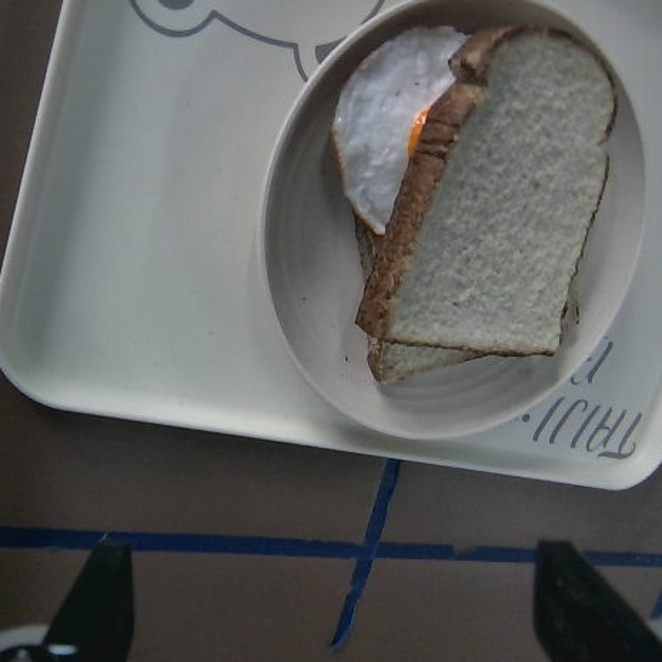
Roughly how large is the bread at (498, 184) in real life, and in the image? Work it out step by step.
Actual size ≈ 12.9 cm
Opposite edges: (452, 349), (543, 29)
Size in the image = √((543 − 452)² + (349 − 29)²) = 333 px
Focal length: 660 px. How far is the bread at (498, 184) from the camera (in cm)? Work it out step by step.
Distance = focal length × actual size / size in the image = 660 × 12.9 / 333 = 25.6 cm
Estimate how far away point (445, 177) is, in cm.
25.2
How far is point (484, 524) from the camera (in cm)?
38.8
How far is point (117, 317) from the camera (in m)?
0.282
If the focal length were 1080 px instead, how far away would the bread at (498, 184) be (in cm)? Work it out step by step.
Distance = focal length × actual size / size in the image = 1080 × 12.9 / 333 = 41.8 cm
